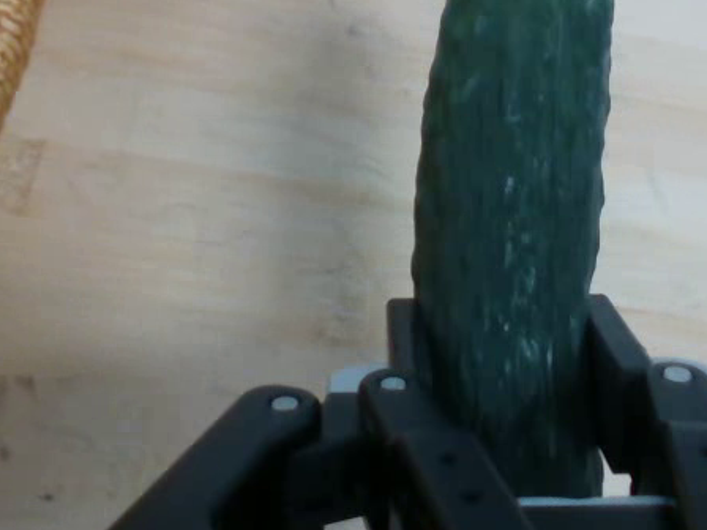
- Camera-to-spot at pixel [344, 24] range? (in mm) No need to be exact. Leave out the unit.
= 303
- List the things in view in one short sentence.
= A cucumber, a black gripper, a light wooden surface and the edge of a tan woven item are in view.
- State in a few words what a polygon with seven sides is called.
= A heptagon
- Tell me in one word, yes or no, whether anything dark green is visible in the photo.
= Yes
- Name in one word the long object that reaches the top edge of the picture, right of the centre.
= Cucumber
